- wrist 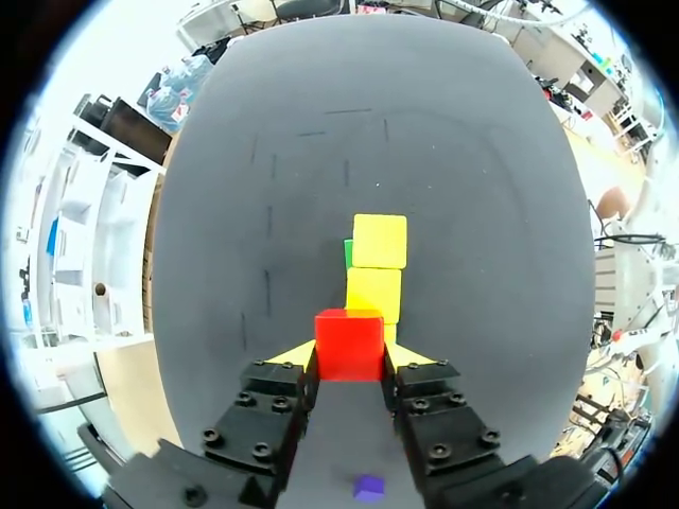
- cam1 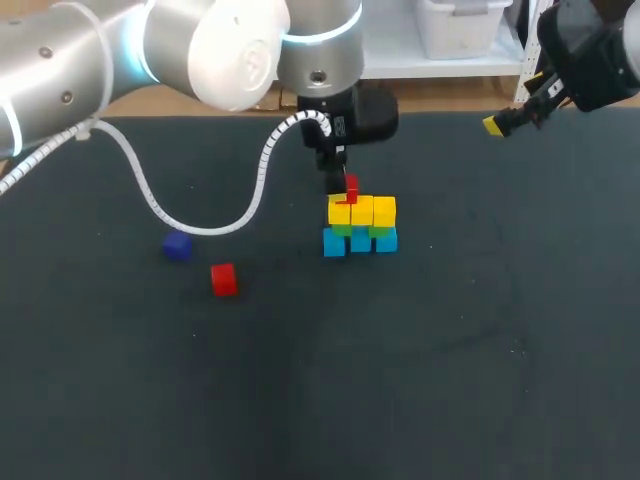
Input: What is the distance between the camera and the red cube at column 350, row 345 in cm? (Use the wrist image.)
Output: 9.8 cm
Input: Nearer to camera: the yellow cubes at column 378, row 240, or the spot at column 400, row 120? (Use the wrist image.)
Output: the yellow cubes at column 378, row 240
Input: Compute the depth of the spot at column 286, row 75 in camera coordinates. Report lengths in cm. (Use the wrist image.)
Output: 25.3 cm
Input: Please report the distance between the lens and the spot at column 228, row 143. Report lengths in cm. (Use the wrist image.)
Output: 24.5 cm
